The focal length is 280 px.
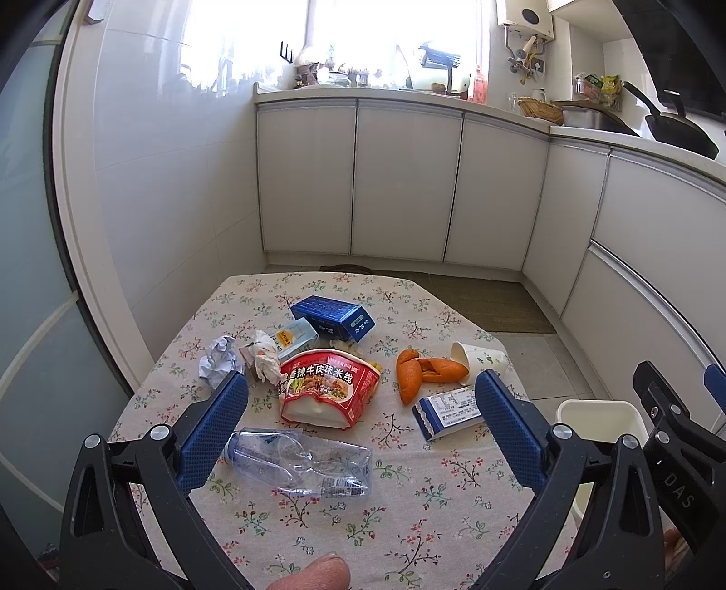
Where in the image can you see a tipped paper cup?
(481, 356)

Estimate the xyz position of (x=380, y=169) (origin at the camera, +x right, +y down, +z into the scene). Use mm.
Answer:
(67, -481, 988)

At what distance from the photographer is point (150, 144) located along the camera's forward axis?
0.411m

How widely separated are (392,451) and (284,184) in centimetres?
103.4

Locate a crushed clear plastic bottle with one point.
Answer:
[302,463]

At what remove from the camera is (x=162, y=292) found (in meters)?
0.554

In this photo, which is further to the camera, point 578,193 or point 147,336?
point 578,193

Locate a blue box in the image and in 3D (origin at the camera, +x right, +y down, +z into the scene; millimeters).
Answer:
(336, 316), at (-40, 29, 424)

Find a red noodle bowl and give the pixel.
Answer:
[329,386]

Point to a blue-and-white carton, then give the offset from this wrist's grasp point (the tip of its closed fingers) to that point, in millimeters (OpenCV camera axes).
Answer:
(449, 411), offset (114, 115, 201)

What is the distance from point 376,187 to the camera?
1.026 metres

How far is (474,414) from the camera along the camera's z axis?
32.5 centimetres

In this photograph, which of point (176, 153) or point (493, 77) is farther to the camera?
point (493, 77)

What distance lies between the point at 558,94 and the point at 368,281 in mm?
1545

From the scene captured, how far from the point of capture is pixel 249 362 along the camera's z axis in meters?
0.373

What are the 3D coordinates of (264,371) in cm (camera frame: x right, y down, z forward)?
(-13.2, 10.0, 35.2)

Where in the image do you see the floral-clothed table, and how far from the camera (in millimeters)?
[409,499], 245 millimeters

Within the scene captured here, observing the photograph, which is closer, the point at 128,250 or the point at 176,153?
the point at 128,250

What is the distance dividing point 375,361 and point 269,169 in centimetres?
92.2

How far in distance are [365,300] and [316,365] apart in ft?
0.787

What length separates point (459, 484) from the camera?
0.844 ft

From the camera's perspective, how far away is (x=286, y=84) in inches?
42.84

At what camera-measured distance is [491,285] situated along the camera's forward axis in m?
1.194
